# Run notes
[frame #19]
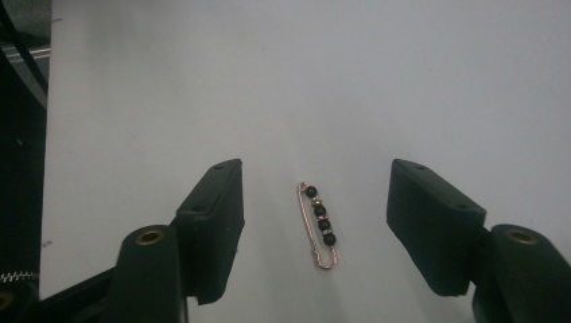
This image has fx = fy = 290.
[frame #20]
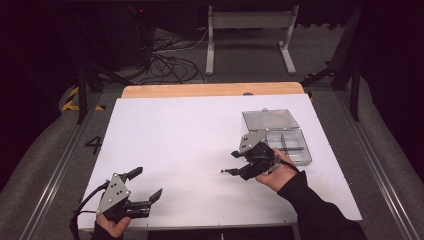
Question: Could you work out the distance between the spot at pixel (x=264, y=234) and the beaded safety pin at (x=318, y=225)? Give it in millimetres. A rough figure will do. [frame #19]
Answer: Approx. 33 millimetres.

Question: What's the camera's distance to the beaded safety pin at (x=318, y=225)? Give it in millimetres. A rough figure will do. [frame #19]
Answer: Approx. 176 millimetres.

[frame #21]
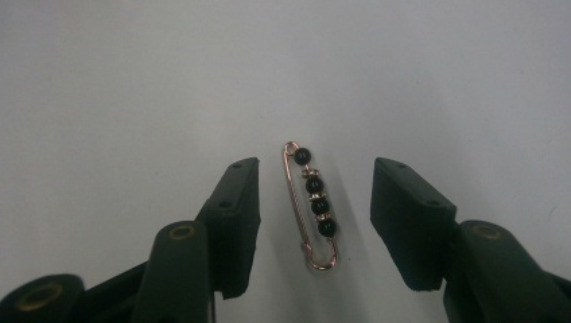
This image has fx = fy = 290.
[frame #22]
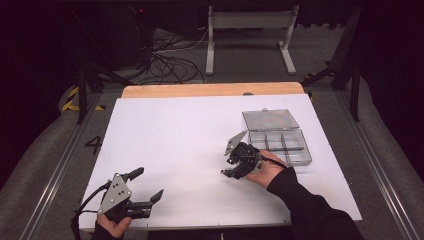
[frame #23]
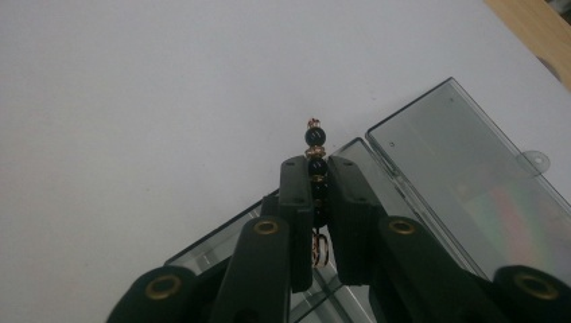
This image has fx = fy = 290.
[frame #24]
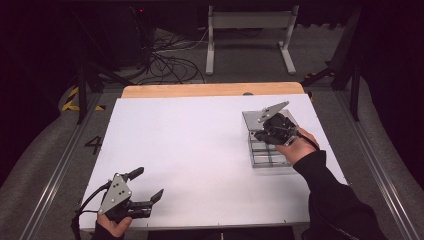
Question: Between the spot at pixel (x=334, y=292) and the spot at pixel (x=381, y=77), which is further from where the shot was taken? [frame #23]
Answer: The spot at pixel (x=381, y=77).

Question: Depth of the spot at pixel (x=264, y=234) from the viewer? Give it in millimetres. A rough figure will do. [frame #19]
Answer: Approx. 176 millimetres.

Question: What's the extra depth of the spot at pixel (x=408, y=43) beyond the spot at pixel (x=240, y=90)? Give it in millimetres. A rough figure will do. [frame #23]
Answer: Approx. 34 millimetres.

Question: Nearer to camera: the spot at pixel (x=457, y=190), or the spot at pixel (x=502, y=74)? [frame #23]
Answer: The spot at pixel (x=457, y=190).

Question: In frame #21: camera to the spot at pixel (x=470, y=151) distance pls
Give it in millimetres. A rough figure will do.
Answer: Approx. 131 millimetres.

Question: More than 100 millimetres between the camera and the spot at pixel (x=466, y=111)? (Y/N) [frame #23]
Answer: Y.

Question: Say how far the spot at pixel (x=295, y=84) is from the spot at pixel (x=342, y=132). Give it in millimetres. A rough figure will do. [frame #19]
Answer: Approx. 55 millimetres.

